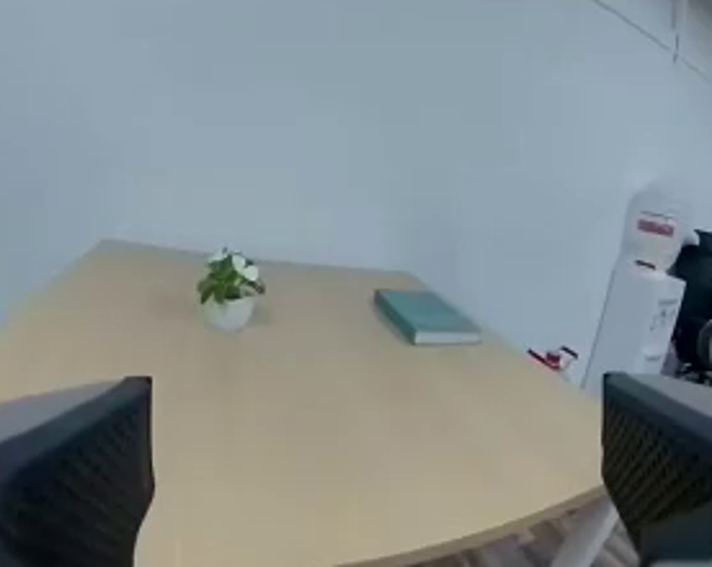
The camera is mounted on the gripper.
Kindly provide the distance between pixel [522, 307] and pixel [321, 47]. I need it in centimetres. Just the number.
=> 137.4
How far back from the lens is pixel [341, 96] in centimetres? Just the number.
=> 116.8
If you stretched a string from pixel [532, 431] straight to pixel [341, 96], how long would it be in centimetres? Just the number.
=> 108.2
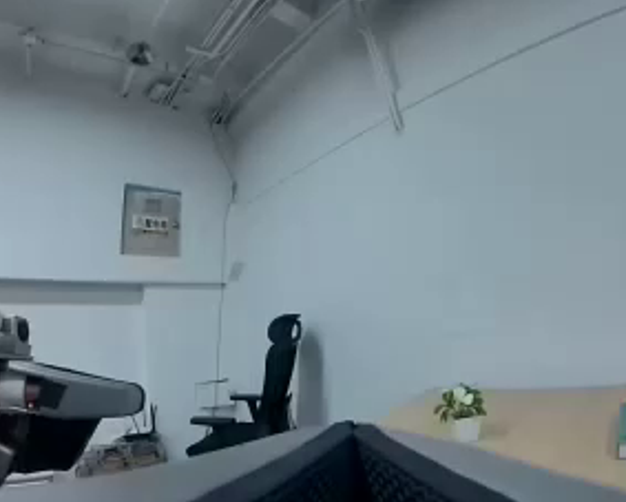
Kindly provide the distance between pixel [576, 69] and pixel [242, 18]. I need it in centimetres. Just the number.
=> 192.3
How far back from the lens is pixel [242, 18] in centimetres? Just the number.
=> 195.0
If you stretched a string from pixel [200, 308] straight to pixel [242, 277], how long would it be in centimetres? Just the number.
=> 40.4
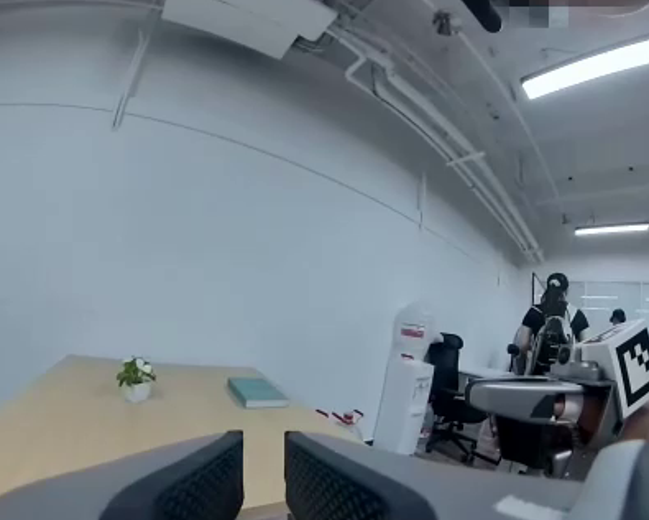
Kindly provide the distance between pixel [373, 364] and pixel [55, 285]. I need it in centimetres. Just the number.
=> 222.4
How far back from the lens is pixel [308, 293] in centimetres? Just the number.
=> 163.3
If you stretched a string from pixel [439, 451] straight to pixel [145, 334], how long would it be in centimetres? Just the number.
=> 283.8
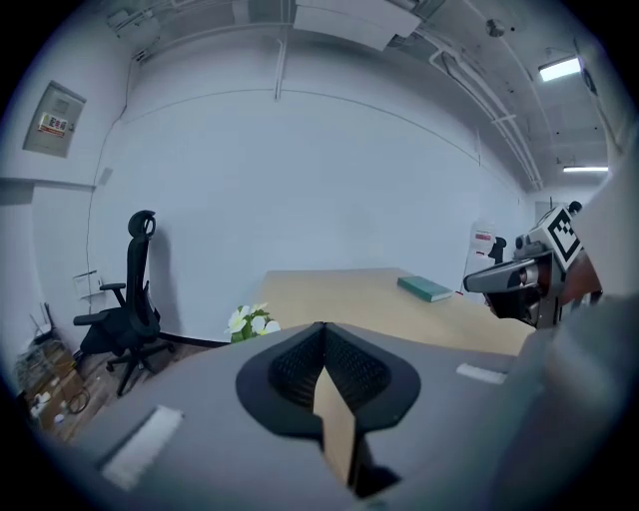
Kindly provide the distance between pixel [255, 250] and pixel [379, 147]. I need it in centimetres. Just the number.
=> 121.7
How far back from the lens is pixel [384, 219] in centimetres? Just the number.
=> 112.1
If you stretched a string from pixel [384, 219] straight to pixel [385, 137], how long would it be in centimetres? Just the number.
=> 69.1
